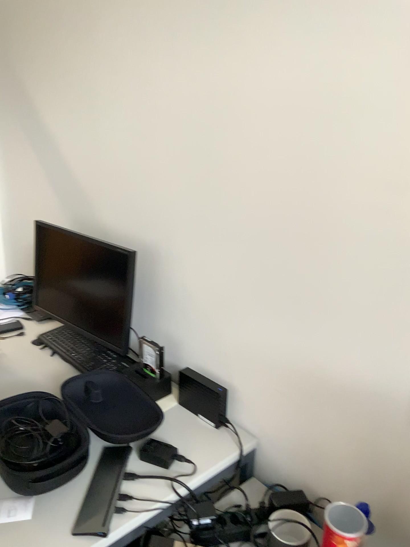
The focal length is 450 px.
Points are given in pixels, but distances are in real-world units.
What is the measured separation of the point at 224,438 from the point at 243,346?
0.89 feet

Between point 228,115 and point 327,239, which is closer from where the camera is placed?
point 327,239

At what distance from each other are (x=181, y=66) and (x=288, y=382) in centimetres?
91

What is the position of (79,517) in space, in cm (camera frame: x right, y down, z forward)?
(-28, 55, 100)

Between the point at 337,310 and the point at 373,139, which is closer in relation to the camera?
the point at 373,139

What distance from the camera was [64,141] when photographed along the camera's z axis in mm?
1856

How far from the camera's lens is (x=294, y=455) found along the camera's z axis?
1.22 metres

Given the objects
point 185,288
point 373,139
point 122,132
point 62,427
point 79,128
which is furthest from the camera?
point 79,128

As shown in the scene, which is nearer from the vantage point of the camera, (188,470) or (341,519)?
(341,519)

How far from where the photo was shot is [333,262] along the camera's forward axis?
40.2 inches

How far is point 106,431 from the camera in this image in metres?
1.26

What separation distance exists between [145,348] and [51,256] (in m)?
0.55

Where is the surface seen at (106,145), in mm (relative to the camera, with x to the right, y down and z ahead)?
(-350, -438, 1627)

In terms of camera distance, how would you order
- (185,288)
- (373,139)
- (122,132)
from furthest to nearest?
(122,132) > (185,288) > (373,139)

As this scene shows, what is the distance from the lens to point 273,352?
121cm

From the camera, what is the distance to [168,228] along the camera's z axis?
1449 millimetres

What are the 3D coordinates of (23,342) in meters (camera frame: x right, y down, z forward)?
(-0.71, 0.29, 1.78)

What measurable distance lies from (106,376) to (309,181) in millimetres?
878

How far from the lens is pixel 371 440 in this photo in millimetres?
1028

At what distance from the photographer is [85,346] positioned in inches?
66.9

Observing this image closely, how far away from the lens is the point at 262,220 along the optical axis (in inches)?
45.3

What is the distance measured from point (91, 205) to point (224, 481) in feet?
3.67

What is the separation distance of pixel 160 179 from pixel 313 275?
62 cm
